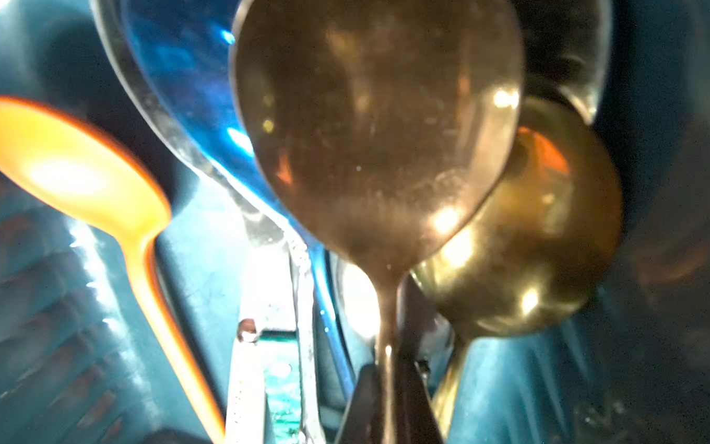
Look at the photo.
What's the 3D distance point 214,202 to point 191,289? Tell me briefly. roughly 1.4 inches
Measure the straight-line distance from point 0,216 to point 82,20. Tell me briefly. Around 2.3 inches, point to point.
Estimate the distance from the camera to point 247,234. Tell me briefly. 4.0 inches.
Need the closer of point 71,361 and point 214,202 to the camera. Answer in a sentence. It's point 214,202.
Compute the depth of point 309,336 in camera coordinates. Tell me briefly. 4.3 inches.
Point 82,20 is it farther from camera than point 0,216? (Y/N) N
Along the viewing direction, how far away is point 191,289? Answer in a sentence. The depth is 4.9 inches.
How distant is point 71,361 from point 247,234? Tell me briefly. Around 3.4 inches, point to point.
